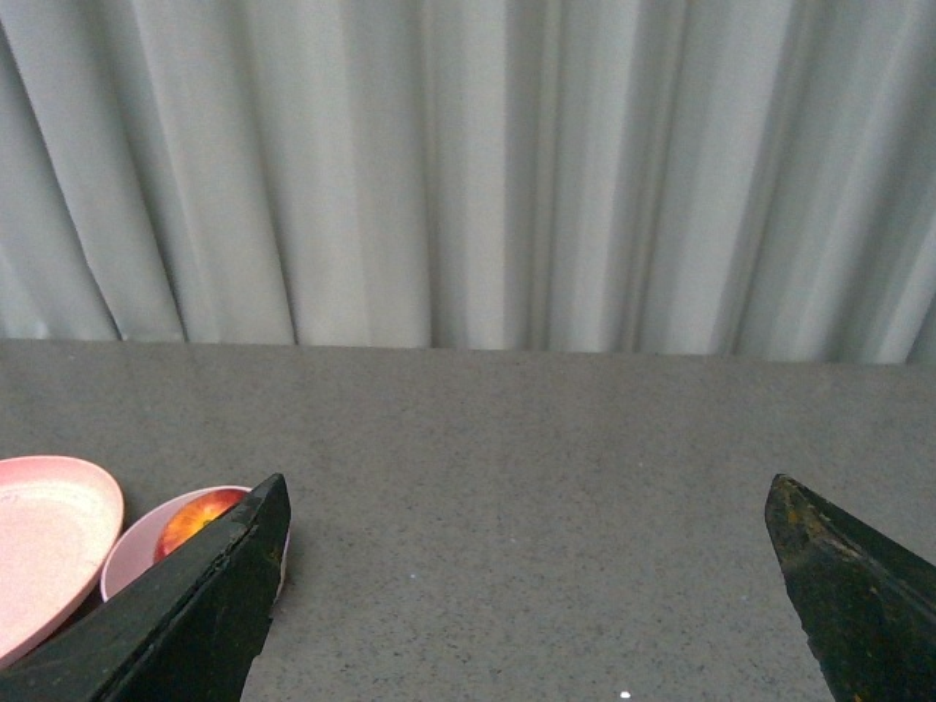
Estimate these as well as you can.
the bowl at pixel (127, 562) offset from the jaw tips along pointing direction: 19.9 cm
shift to point the jaws at the bowl at pixel (127, 562): Left by 24.5 cm, down by 25.4 cm
